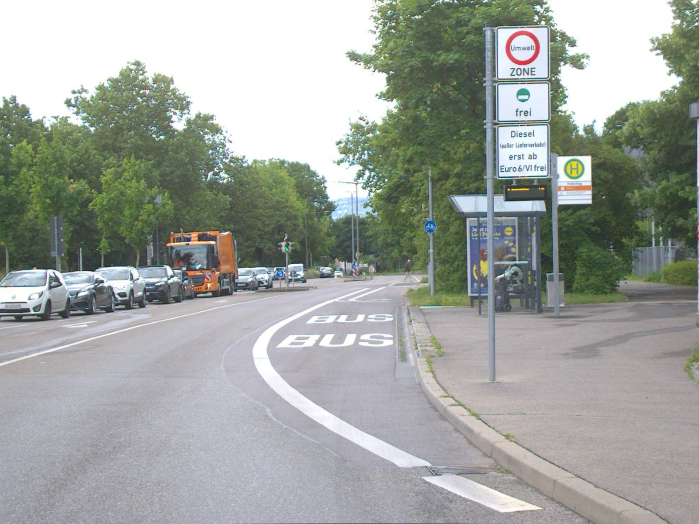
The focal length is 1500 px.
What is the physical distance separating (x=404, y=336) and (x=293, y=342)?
8.19 ft

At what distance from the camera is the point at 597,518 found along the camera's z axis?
26.5ft

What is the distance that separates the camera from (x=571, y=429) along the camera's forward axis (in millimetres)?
12191

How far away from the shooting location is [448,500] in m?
9.41

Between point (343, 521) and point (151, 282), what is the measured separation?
48.1 metres

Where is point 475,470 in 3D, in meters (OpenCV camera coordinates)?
(0.89, 1.47, 10.60)

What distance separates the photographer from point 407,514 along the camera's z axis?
29.4 feet

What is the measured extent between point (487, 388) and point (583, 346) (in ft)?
21.8

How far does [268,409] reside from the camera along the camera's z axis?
15.1 metres

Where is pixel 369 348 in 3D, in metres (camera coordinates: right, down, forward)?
(0.34, 1.44, 25.12)

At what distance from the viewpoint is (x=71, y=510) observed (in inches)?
361

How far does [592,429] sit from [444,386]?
4432 mm

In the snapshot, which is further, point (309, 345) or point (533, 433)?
point (309, 345)

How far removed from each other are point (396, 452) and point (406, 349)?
12843mm

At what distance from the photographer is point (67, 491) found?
9.86 meters

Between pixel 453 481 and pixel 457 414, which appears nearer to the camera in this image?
pixel 453 481

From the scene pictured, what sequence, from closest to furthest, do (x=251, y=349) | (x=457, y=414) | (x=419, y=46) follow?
1. (x=457, y=414)
2. (x=251, y=349)
3. (x=419, y=46)

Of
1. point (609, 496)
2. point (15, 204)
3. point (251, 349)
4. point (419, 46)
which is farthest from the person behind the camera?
point (15, 204)

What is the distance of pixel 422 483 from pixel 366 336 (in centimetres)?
1802

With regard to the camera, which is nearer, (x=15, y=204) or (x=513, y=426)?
(x=513, y=426)

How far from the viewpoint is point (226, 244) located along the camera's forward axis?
75249 millimetres

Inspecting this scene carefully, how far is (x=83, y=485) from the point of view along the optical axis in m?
10.1

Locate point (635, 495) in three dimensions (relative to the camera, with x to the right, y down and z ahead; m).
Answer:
(1.66, 1.35, 8.68)
